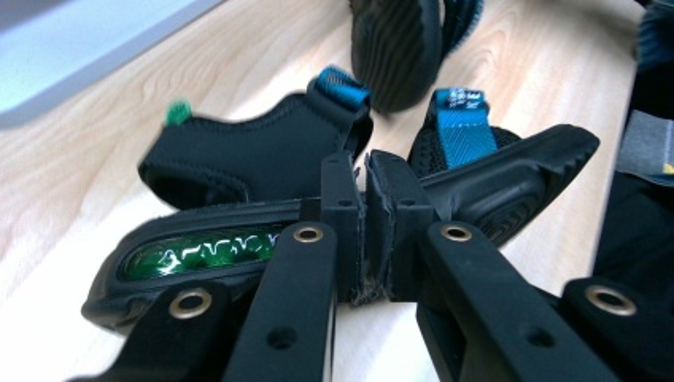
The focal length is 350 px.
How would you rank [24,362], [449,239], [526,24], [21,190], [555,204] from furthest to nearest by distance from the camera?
[526,24], [555,204], [21,190], [24,362], [449,239]

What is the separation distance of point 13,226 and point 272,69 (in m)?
0.168

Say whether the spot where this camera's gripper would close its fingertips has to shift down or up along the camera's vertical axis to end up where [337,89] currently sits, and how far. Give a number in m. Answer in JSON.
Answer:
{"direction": "up", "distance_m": 0.038}

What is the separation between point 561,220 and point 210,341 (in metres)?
0.227

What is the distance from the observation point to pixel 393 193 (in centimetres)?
8.9

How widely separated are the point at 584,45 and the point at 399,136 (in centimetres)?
23.3

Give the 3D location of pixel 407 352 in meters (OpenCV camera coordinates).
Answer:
(0.033, 0.076, 0.161)

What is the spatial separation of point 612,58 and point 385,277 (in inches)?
14.26

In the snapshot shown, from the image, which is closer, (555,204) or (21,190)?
(21,190)

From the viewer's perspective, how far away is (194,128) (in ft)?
0.461

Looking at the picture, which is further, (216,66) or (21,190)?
(216,66)

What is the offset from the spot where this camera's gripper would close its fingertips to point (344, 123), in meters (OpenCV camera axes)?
(-0.002, -0.023, 0.035)

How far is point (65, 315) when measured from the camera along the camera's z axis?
147 mm

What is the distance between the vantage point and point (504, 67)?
28.3 centimetres

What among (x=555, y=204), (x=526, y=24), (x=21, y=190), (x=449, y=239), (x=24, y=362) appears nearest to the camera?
(x=449, y=239)

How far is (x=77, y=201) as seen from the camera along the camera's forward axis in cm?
17.2

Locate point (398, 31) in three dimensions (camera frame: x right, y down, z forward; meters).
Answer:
(0.033, -0.086, 0.184)

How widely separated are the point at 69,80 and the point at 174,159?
11.9cm

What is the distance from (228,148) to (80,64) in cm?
13.7

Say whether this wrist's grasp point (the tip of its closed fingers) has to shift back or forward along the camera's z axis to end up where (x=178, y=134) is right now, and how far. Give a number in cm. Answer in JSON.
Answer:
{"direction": "forward", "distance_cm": 3.5}

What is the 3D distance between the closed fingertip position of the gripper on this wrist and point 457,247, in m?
0.044

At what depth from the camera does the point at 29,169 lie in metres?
0.176

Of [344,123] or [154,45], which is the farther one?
[154,45]

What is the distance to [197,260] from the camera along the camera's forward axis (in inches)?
3.65

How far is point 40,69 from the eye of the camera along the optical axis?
197 millimetres

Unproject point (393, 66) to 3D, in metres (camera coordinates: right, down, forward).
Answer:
(0.032, -0.071, 0.196)

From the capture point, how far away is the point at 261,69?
23.9cm
